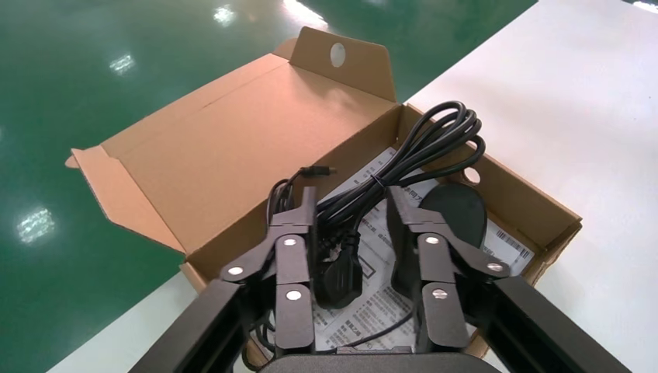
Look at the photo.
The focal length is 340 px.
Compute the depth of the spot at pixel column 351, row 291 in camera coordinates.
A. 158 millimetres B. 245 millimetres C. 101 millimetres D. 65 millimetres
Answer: B.
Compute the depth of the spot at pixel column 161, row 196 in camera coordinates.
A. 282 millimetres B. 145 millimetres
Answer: A.
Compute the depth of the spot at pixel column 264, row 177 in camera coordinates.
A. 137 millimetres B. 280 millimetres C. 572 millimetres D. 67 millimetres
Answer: B.
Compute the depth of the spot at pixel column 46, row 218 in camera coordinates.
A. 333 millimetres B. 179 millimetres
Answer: A.
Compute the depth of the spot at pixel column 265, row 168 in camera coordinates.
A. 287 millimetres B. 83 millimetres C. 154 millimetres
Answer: A.
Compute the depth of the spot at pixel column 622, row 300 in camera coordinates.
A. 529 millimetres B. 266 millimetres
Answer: B.
